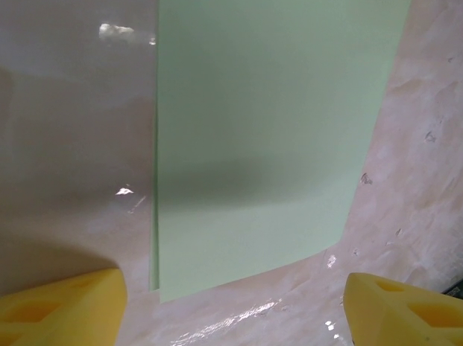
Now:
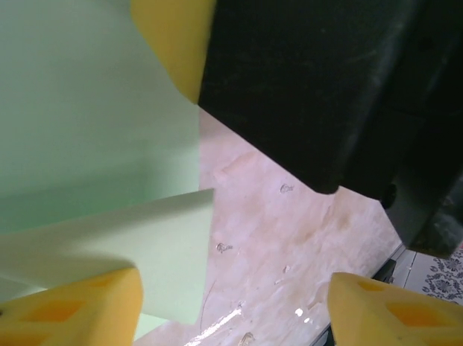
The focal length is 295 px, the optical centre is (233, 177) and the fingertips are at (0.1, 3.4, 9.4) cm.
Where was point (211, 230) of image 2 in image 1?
[367, 152]
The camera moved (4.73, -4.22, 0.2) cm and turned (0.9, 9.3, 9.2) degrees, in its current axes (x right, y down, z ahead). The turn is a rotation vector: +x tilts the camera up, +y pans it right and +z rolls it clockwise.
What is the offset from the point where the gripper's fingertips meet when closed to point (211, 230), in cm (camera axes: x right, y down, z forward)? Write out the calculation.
In image 1: (367, 152)
Lens distortion: small
With the camera's turn undone = (367, 152) rotated by (-0.9, -9.3, -9.2) degrees = (308, 142)
Disparity in x = 308 - 211 = 97 px
Pixels from centre = 308 - 233 = 75 px
Depth = (focal length * move right - pixels from centre * move ahead) / disparity = (295 * 4.73 - 75 * 0.2) / 97 = (1395.35 - 15) / 97 = 1380.35 / 97 = 14.2 cm
Right of the camera = (x - centre x) * depth / focal length = (211 - 233) * 14.2 / 295 = -1.1 cm
Down from the camera = (y - centre y) * depth / focal length = (230 - 177) * 14.2 / 295 = 2.6 cm
Offset = (right, down, depth) - fingertips = (-1.1, 2.6, 14.2) - (0.1, 3.4, 9.4) = (-1.2, -0.8, 4.8) cm
Would closing now pinch that exact spot? no
